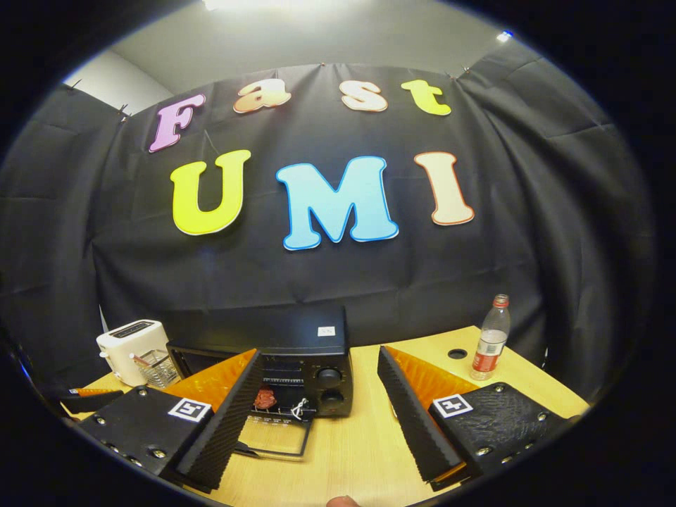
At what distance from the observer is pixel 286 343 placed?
12.14 inches

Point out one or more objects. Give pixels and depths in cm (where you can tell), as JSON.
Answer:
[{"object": "oven", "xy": [293, 337], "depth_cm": 33.5}, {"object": "tabletop", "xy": [457, 353], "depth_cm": 48.3}, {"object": "meat", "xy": [265, 398]}, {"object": "bottle", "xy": [491, 337], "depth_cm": 34.4}]

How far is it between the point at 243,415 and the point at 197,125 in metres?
0.995

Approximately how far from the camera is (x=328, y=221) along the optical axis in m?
0.647

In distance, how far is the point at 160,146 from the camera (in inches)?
23.78

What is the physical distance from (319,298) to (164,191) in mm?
693

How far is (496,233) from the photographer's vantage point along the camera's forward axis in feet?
2.203

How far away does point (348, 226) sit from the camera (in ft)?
2.141

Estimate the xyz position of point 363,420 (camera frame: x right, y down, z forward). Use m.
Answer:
(0.055, 0.332, 0.297)

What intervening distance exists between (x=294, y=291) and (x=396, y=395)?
566 mm

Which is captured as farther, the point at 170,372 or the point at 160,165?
the point at 160,165

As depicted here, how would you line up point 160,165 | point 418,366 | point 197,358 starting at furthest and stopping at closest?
point 160,165 > point 197,358 > point 418,366

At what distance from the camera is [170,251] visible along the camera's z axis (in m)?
0.613

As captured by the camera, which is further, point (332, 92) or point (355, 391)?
point (332, 92)

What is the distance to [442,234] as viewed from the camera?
66.2cm

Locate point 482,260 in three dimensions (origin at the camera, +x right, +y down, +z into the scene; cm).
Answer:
(49.7, 2.5, 66.4)

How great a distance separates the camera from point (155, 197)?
60.7 centimetres

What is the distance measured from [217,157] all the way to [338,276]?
61.2 cm
